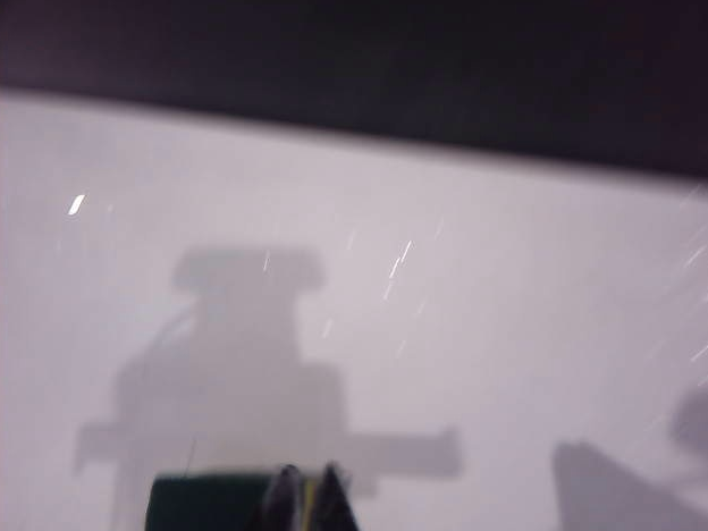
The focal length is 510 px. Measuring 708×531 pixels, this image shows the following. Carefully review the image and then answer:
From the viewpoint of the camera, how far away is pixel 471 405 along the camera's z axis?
0.829 ft

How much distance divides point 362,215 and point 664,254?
0.166m

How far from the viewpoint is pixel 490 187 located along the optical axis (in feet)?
1.018

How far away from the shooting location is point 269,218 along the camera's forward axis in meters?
0.325

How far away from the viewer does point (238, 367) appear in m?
0.278

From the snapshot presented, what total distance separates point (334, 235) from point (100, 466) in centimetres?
17.4

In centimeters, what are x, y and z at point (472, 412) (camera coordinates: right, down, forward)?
(5.8, 7.1, 25.1)

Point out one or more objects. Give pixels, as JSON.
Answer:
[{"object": "sponge", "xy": [207, 507]}]

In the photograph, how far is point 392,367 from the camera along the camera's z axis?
26.9 cm

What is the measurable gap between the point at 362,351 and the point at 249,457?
0.077 meters

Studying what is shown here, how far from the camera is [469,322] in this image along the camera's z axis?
0.895 ft

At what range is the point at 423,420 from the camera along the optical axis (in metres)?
0.253

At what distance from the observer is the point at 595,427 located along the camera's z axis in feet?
0.783

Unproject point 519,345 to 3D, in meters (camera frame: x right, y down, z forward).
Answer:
(0.084, 0.041, 0.262)

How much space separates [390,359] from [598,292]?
0.372ft
